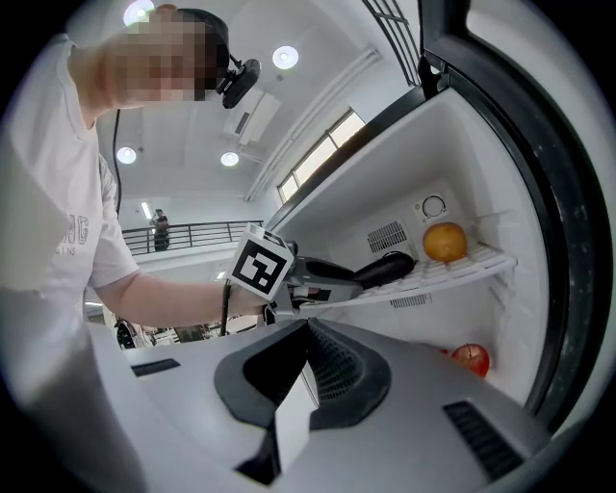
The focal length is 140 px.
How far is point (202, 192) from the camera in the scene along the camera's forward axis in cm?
390.0

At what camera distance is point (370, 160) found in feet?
0.451

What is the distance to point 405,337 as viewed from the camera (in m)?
0.290

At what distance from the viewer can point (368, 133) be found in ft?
0.391

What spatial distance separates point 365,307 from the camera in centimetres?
36.8

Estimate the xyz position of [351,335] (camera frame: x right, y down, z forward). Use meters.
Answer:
(0.025, 0.052, 0.076)

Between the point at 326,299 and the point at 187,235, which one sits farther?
the point at 187,235

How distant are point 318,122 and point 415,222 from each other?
14.358 ft

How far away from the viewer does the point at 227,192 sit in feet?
14.846

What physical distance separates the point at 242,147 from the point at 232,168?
93.2 cm

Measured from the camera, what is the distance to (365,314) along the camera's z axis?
0.370 m

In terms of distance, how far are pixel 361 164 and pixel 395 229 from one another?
0.697ft

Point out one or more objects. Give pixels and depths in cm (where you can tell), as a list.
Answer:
- eggplant (385,268): 20.8 cm
- white wire shelf (462,268)
- red apple (472,360)
- orange (445,240): 16.1 cm

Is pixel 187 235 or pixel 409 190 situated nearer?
pixel 409 190

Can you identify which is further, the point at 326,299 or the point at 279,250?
the point at 326,299

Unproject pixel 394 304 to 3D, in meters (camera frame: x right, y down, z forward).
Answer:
(0.207, 0.141, 0.311)

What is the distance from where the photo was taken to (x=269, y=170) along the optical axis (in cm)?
436.9

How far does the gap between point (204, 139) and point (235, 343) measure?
495.9 centimetres
